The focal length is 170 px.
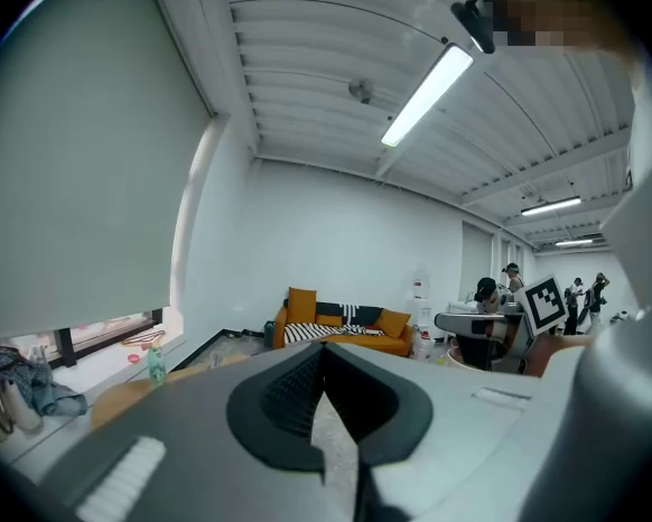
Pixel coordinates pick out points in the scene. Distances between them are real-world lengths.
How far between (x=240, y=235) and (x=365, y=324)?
229.1 cm

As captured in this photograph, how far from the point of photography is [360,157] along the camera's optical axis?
2.402 metres

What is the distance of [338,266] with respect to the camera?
2.555 metres

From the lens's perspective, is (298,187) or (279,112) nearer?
(279,112)

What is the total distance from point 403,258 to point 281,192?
7.452ft

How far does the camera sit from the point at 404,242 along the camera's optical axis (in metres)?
2.760

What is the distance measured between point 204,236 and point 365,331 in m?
2.190

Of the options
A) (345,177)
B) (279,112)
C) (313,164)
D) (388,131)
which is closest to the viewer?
(388,131)

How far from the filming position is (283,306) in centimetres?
238.2

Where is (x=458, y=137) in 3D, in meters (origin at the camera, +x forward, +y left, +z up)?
(1.488, -1.648, 1.519)

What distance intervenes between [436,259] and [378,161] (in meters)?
2.030

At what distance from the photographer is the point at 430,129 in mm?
1528

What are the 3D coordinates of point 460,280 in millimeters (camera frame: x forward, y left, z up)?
(2943, -2762, -410)

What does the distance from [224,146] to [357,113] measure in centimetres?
153.9

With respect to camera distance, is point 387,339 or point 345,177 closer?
point 387,339

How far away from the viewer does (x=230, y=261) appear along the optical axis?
2.190 metres

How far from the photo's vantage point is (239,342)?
2.044m

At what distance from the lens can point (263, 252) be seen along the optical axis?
93.45 inches

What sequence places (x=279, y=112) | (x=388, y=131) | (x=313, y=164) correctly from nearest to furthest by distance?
(x=388, y=131) < (x=279, y=112) < (x=313, y=164)

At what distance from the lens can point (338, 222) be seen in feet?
8.485

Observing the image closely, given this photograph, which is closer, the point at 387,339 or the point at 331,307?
the point at 387,339

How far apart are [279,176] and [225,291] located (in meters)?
1.933

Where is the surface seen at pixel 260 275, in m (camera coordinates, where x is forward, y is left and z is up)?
(2.352, 0.949, -0.205)
